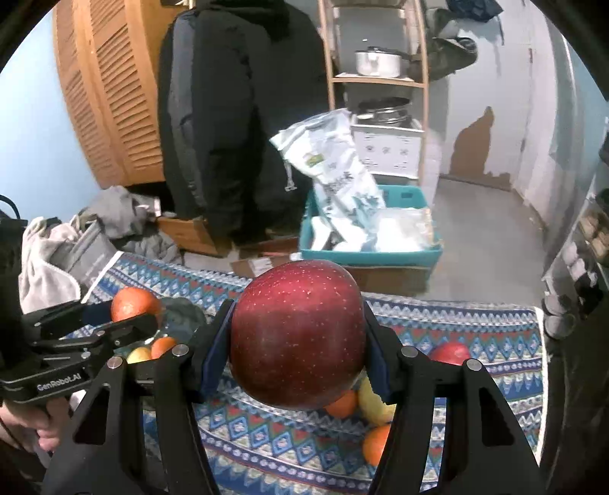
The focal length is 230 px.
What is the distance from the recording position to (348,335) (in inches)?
3.38

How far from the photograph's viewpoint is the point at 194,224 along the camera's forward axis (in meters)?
0.94

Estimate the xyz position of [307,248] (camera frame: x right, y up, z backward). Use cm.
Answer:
(3.2, -0.4, -58.8)

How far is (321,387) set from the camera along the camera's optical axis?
0.08m

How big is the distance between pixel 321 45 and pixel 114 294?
101.5cm

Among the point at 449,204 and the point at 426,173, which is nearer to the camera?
the point at 426,173

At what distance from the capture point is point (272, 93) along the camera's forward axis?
1.636ft

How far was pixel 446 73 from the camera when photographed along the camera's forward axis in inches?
18.95

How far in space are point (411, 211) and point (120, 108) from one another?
1037 millimetres

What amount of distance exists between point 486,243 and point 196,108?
4.373ft

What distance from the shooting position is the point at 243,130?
1.724ft

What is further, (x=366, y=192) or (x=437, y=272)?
(x=437, y=272)

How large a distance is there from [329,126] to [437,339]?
534mm

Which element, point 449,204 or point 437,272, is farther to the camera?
point 449,204

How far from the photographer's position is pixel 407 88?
0.70m

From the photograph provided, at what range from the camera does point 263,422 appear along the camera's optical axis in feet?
0.90

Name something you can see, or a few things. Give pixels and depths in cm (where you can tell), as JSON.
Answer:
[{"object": "small orange", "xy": [163, 347]}, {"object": "big red apple", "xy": [298, 331], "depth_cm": 8.2}, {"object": "lemon", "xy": [139, 354], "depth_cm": 32.4}]

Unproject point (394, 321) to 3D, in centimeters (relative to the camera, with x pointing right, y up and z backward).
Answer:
(17.2, -12.8, -36.3)
